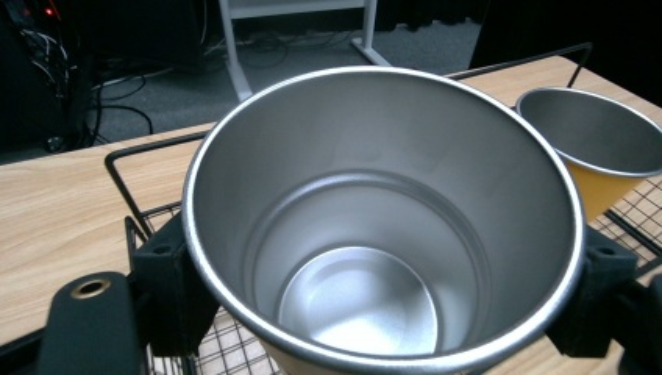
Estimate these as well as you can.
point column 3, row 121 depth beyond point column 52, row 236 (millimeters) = 816
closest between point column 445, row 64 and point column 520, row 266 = point column 520, row 266
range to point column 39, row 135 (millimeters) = 1157
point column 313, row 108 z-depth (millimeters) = 88
